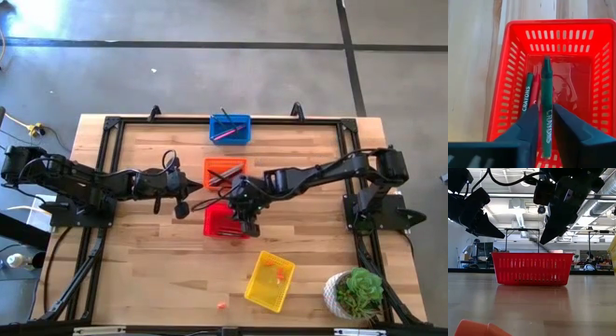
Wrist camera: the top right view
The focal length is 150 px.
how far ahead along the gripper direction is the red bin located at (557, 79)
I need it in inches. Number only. 3.5
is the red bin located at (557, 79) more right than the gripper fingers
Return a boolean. True
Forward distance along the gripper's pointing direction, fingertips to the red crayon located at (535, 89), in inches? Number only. 3.3
